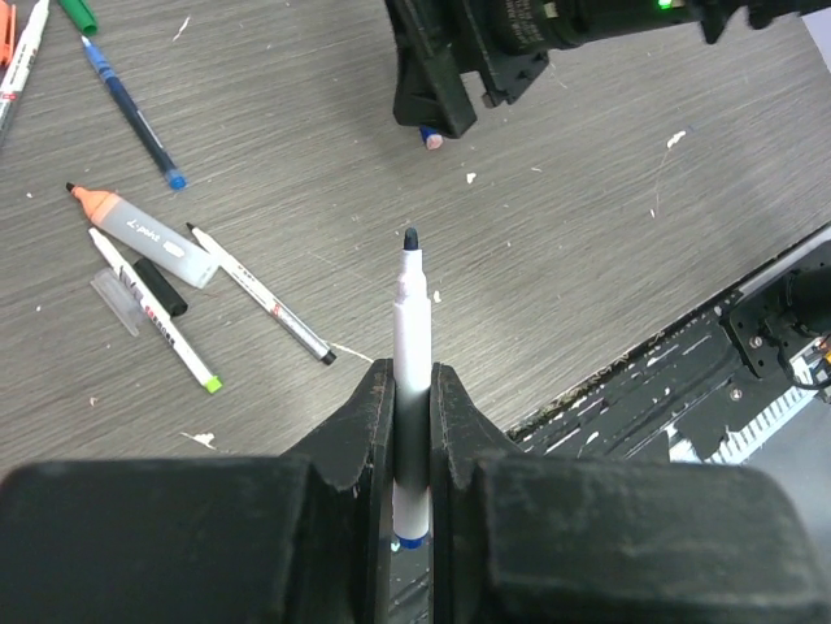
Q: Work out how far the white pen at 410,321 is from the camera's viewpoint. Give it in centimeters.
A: About 11.7 centimeters.
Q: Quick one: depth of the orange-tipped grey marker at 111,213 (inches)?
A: It's roughly 12.4 inches from the lens.
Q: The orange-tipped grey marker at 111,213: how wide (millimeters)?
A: Something like 22 millimeters.
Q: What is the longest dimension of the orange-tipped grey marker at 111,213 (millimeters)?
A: It's 104 millimeters long.
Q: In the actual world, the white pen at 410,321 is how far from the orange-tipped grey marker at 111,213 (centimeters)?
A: About 28.2 centimeters, straight-line.
